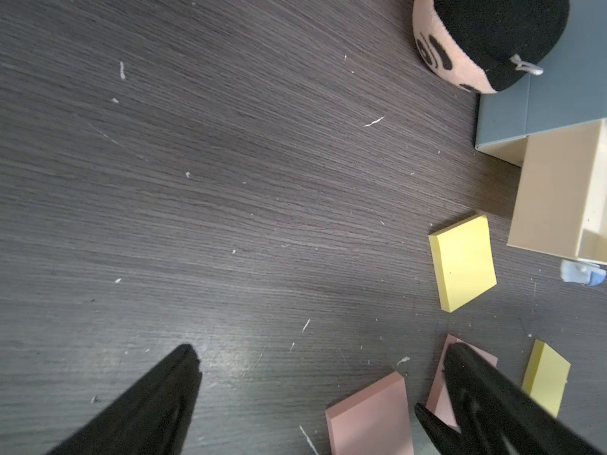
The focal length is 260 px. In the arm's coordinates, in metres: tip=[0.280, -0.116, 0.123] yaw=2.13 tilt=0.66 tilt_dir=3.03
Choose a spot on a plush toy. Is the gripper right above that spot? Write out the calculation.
Plush toy: at (487, 30)
Going straight down, the gripper lands at: (252, 290)
Error right in the image ~ 0.144 m
Error up in the image ~ 0.172 m
Image right, in the arm's axes = (cos(yaw), sin(yaw)) = (cos(2.13), sin(2.13)) = (-0.531, 0.848)
Image up, in the arm's axes = (-sin(yaw), cos(yaw)) = (-0.848, -0.531)
Move = error right * image right + error up * image up = 0.144 * (-0.531, 0.848) + 0.172 * (-0.848, -0.531) = (-0.222, 0.031) m
Target = tip + move = (0.280, -0.116) + (-0.222, 0.031) = (0.058, -0.085) m
Distance to move = sqrt((-0.222)**2 + 0.031**2) = 0.224 m
Lined up (within 0.02 m)? 0.224 >= 0.02, so no
